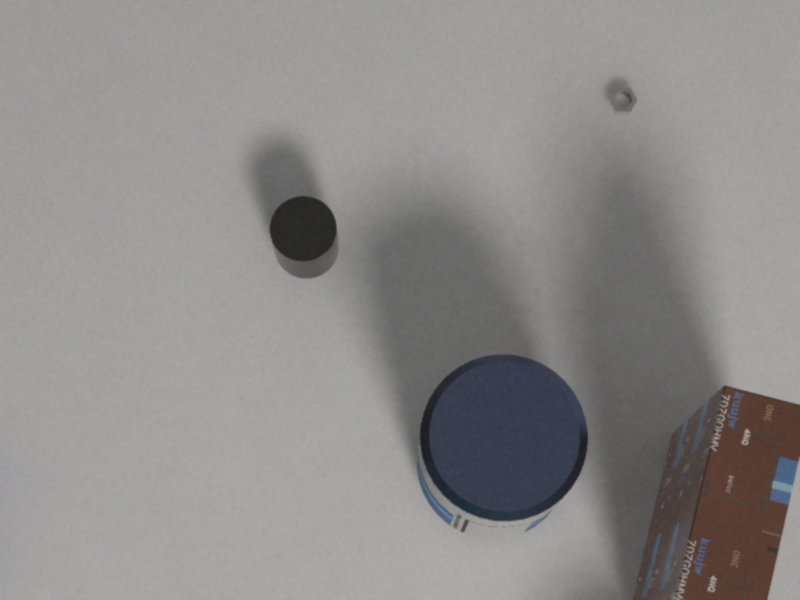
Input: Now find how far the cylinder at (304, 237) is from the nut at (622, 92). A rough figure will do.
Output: 183 mm
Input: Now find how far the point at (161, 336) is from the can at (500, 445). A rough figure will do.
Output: 207 mm
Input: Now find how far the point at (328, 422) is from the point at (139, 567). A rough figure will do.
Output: 116 mm
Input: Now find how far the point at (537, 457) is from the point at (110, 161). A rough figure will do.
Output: 284 mm
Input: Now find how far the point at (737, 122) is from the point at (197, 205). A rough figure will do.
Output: 276 mm
